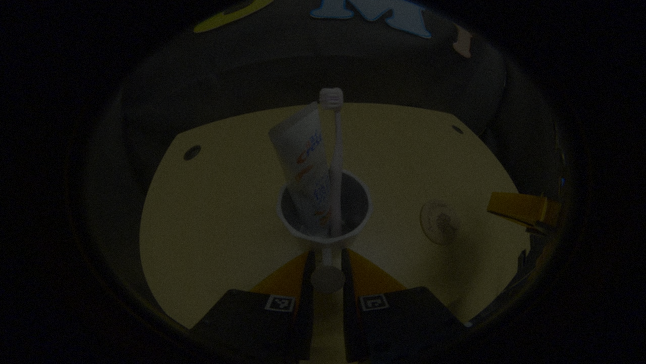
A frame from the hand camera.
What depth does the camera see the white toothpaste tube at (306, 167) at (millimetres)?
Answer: 101 mm
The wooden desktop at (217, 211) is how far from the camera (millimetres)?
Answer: 265 mm
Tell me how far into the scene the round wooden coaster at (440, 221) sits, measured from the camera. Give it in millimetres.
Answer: 263 mm
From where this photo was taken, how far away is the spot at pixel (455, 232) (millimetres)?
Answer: 245 mm
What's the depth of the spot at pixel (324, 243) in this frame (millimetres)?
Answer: 120 mm
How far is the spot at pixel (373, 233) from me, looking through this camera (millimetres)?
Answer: 255 mm
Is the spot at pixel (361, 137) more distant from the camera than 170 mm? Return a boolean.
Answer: true
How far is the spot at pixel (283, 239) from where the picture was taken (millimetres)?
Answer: 245 mm
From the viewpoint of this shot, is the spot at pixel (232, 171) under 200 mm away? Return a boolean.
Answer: false
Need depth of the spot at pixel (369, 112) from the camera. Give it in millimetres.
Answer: 481 mm
